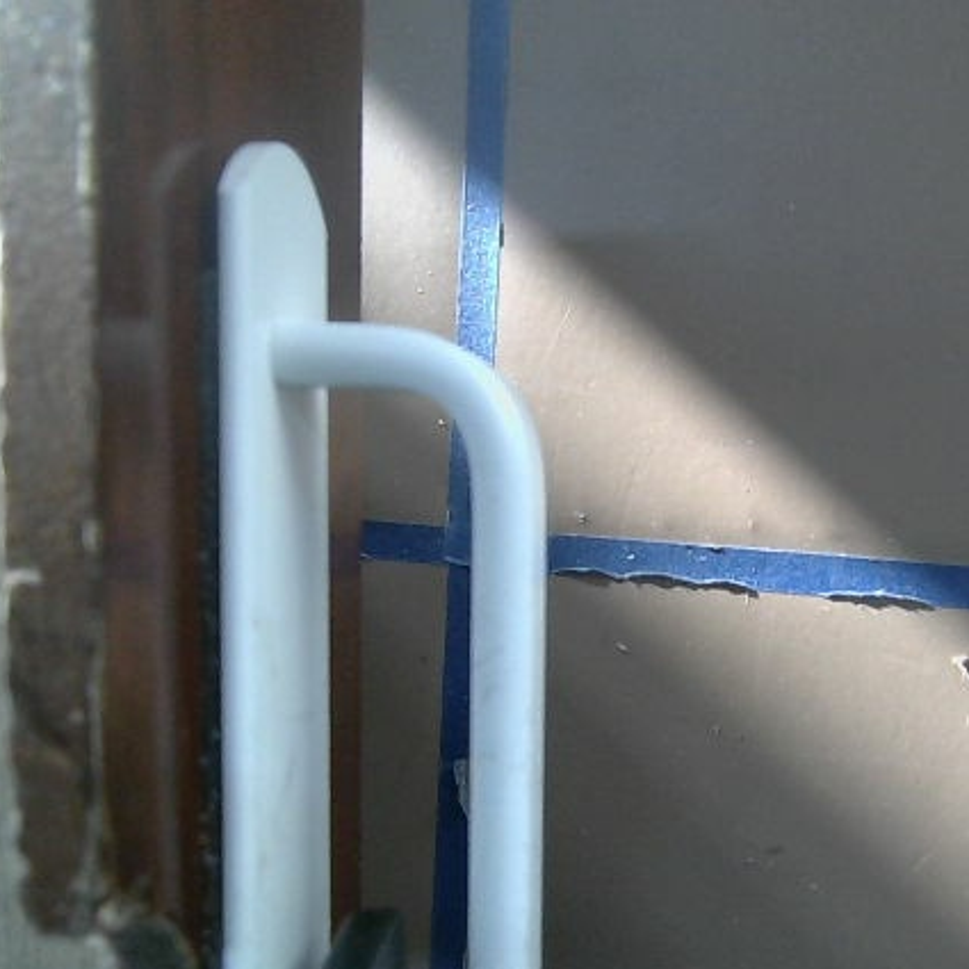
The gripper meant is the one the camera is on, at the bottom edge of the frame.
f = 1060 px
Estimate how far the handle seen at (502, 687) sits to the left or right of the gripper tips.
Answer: 1.0 inches left
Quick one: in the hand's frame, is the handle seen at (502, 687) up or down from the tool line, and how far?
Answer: 1.8 inches up
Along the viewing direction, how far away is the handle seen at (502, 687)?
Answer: 4.8 inches
